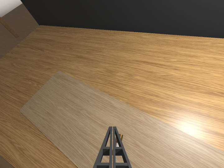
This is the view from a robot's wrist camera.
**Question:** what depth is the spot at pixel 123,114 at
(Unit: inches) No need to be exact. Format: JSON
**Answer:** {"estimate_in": 14}

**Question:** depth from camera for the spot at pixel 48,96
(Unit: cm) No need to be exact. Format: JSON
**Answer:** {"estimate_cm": 46}

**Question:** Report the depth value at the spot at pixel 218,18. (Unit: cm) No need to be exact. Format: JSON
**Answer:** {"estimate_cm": 41}

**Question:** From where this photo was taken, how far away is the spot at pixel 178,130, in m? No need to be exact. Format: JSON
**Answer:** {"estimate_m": 0.31}

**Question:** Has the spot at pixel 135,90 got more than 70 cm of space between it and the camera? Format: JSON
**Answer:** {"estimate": false}

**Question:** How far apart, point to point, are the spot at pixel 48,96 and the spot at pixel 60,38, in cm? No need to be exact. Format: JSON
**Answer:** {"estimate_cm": 42}

